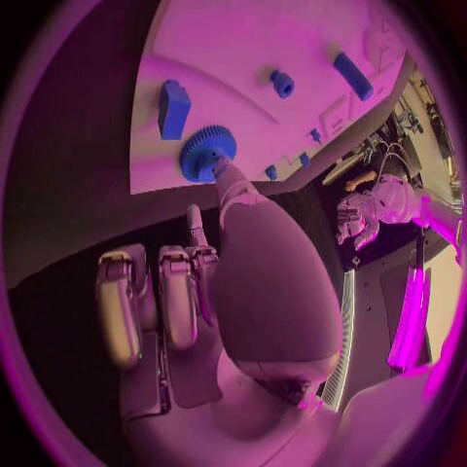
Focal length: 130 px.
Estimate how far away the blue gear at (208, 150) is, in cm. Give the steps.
Actual span ≈ 5.9 cm
Edge pixels: (185, 177), (228, 129)
Apparent span = sqrt((228 - 185)^2 + (177 - 129)^2) = 64 px
Distance = focal length * actual span / apparent span = 130 * 5.9 / 64 = 12.0 cm
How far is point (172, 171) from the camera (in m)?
0.128
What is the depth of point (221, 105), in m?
0.087
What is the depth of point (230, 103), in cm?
8.8
